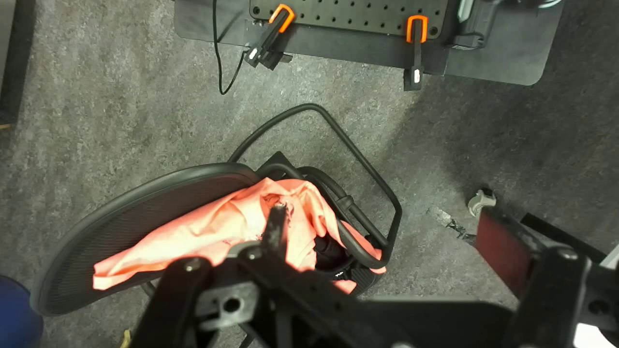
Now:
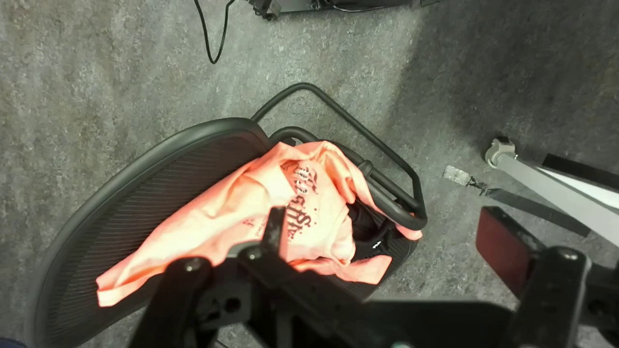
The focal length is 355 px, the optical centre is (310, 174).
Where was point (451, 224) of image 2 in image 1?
[426, 259]
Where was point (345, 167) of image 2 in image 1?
[320, 207]
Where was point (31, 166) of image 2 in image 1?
[56, 130]
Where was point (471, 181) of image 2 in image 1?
[451, 223]
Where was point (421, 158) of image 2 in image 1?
[409, 193]
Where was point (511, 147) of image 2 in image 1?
[493, 201]
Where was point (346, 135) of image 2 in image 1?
[344, 158]
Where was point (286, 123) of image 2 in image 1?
[290, 139]
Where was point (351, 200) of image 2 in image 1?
[321, 233]
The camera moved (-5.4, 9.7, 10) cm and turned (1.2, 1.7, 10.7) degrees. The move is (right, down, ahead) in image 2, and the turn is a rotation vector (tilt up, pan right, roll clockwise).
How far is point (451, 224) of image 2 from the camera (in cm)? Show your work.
Same point in image 1: (426, 259)
Lens distortion: small
Corrected for the turn = (426, 259) rotated by (-1.2, -1.7, -10.7) degrees = (429, 244)
Shift in x = 429 - 451 = -22 px
Pixels from centre = 429 - 310 = 119 px
Depth = (focal length * move right - pixels from centre * move ahead) / shift = (355 * (-5.4) - 119 * 10) / (-22) = (-1917 - 1190) / (-22) = -3107 / (-22) = 141.2 cm
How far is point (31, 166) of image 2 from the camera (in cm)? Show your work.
Same point in image 1: (56, 130)
Lens distortion: small
Corrected for the turn = (56, 130) rotated by (-1.2, -1.7, -10.7) degrees = (37, 186)
Shift in y = 186 - 166 = 20 px
Pixels from centre = 186 - 174 = 12 px
Depth = (focal length * move down - pixels from centre * move ahead) / shift = (355 * 9.7 - 12 * 10) / 20 = (3443.5 - 120) / 20 = 3323.5 / 20 = 166.2 cm
